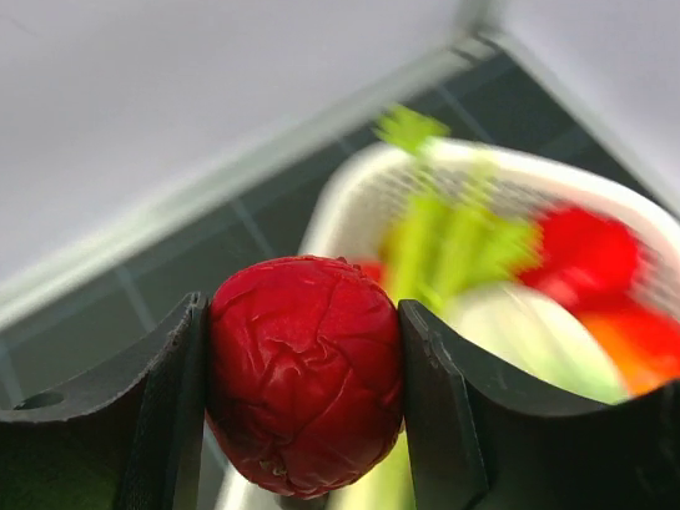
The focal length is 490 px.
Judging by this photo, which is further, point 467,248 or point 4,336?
point 4,336

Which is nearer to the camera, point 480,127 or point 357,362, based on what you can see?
point 357,362

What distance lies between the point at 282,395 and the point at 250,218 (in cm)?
30.6

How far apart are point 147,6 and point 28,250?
0.231 m

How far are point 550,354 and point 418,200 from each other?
119 mm

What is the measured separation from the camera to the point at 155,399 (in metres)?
0.085

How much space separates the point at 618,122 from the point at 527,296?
0.842ft

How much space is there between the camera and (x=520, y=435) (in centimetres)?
6.2

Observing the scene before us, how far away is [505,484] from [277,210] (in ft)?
1.166

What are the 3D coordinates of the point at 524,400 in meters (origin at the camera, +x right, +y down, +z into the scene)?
(0.028, 0.022, 0.075)

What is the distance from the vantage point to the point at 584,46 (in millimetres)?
424

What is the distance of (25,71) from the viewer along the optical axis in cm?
27.7

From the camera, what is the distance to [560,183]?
1.056 feet

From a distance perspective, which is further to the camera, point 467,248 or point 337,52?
point 337,52

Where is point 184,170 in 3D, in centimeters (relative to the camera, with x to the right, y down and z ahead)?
(-13.6, -7.4, 42.1)

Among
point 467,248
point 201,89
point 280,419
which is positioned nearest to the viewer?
point 280,419

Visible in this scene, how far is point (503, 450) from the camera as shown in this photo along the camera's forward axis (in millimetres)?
67

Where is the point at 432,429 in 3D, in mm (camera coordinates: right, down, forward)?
(19, 37, 104)

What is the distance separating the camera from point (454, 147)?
331 millimetres

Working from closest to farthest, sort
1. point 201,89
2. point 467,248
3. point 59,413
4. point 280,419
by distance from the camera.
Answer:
1. point 59,413
2. point 280,419
3. point 467,248
4. point 201,89

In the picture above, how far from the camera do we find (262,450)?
11.5 cm

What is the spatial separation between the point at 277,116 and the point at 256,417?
1.196 ft

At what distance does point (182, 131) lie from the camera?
39.0 centimetres
